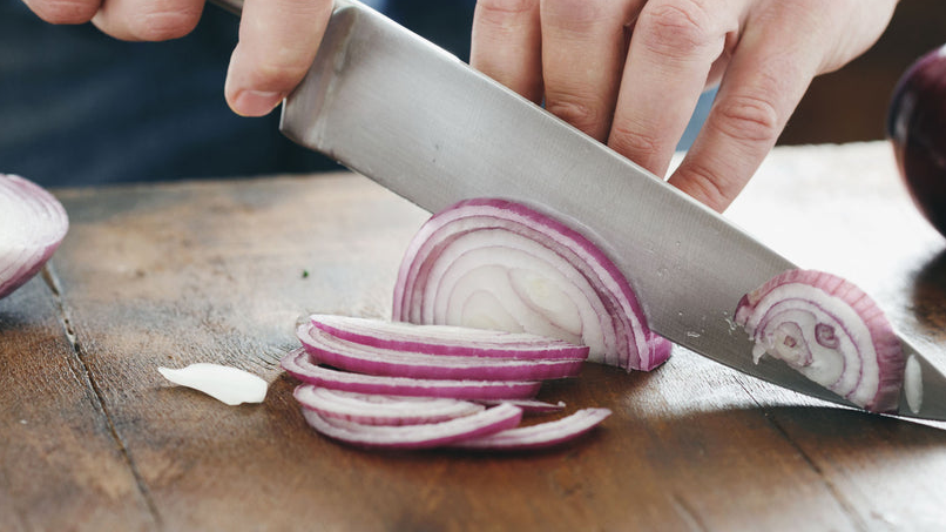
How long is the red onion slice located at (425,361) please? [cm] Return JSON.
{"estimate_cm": 7}
